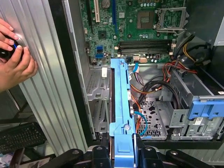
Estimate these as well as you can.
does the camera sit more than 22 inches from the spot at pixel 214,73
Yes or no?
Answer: No.
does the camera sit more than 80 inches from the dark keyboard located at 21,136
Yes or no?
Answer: No.
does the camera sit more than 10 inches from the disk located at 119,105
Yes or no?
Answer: No.
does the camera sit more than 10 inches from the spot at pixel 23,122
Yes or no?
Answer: Yes.
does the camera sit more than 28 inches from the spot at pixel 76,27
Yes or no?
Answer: No.
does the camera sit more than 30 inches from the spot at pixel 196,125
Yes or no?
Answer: No.
